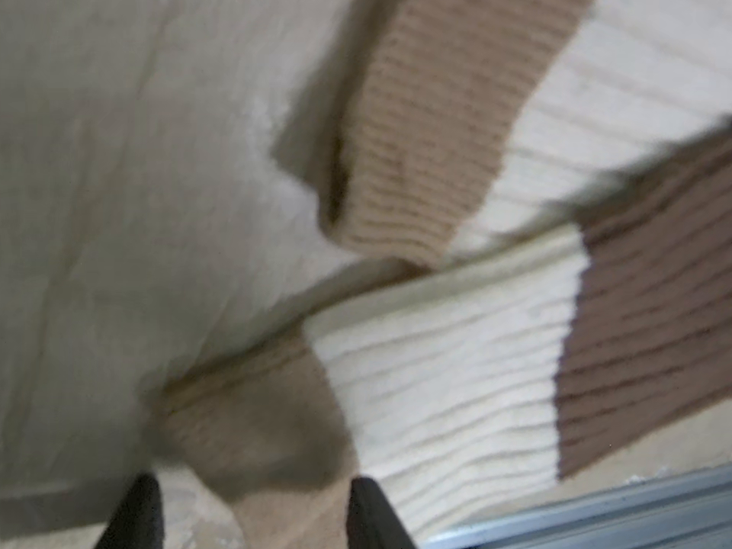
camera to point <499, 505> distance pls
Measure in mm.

147

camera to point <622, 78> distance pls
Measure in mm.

78

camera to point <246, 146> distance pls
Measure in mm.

61

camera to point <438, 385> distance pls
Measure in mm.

104

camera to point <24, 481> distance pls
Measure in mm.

77

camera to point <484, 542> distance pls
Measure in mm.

162

